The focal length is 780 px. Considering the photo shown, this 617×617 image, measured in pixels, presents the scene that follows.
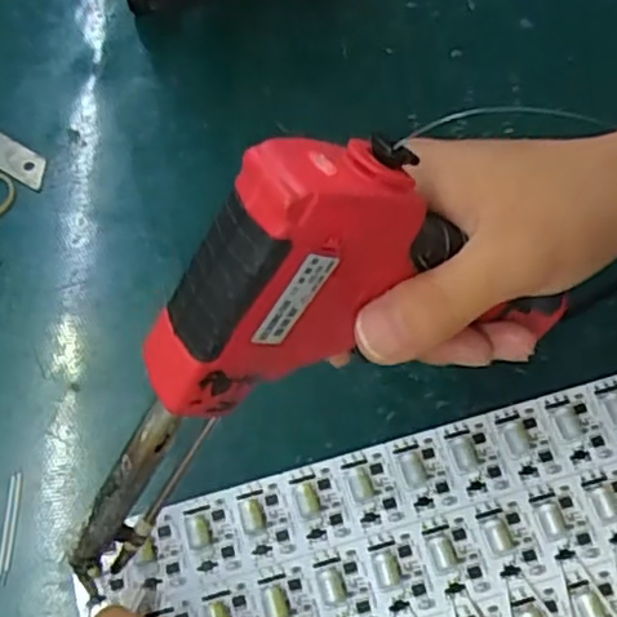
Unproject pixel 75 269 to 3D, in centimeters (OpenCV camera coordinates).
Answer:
(-11.1, -1.9, 37.1)

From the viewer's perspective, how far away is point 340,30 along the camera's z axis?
1.435 ft

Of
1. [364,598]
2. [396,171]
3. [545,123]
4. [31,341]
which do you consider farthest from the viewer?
[545,123]

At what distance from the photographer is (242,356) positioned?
0.222 meters

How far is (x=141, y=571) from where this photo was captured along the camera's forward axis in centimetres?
30.3

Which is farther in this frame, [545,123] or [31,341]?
[545,123]

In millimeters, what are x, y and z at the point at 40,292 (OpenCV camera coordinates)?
(-126, -8, 366)

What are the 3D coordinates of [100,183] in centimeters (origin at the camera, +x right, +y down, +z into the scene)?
(-10.5, -6.2, 39.2)

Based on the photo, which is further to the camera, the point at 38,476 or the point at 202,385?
the point at 38,476

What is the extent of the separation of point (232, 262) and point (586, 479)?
0.191 m

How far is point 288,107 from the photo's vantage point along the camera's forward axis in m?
0.416

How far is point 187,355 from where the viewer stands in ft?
0.719

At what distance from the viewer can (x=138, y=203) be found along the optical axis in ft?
1.267

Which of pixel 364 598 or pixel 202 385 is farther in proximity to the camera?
pixel 364 598

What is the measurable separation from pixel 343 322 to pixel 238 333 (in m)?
0.038

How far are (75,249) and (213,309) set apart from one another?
7.36 inches

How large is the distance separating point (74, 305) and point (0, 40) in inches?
6.93

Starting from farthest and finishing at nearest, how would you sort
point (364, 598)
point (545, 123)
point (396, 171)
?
point (545, 123) > point (364, 598) > point (396, 171)

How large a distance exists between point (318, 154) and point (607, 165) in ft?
0.348

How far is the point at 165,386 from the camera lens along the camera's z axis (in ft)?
0.741

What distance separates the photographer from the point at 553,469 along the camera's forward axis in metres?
0.320

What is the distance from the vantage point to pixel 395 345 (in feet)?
0.751

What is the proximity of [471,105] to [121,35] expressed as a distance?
7.76 inches
